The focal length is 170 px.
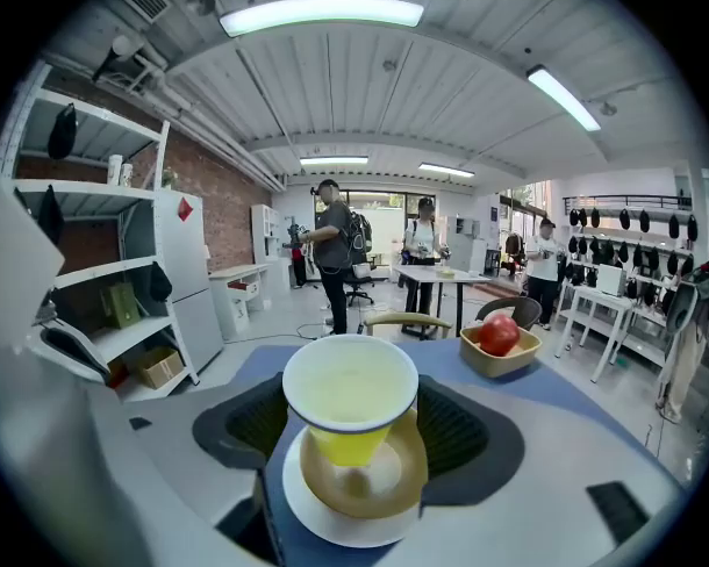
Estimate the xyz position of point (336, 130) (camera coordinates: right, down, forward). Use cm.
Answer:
(-27.6, -245.1, 230.9)

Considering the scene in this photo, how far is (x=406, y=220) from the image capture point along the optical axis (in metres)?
4.670

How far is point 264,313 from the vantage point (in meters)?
2.565

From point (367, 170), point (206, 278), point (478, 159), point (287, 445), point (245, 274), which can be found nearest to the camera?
point (287, 445)

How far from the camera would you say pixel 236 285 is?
6.012 feet

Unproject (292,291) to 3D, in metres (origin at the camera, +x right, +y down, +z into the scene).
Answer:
(-1.358, 0.161, 3.705)

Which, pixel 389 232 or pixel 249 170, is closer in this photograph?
pixel 249 170

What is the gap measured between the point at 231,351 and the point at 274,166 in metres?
3.810

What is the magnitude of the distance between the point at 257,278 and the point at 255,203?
1921 millimetres

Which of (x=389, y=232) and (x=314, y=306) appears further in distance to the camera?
(x=389, y=232)

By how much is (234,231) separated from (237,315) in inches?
62.80

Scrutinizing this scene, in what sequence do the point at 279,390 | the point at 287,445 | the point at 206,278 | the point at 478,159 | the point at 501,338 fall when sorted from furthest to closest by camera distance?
the point at 478,159
the point at 206,278
the point at 501,338
the point at 287,445
the point at 279,390

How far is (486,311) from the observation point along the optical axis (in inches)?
49.66

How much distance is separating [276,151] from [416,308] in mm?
3647

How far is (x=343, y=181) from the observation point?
4112 mm

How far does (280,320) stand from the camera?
2338mm

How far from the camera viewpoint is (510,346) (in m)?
0.244

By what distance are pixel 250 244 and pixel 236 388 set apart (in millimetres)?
3825

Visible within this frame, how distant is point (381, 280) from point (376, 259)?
0.600 m

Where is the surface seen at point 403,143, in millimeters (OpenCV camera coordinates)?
(829, -2344, 2456)

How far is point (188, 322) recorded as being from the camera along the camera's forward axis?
1107mm

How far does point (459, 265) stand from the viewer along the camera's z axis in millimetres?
4449

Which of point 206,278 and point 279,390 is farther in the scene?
point 206,278
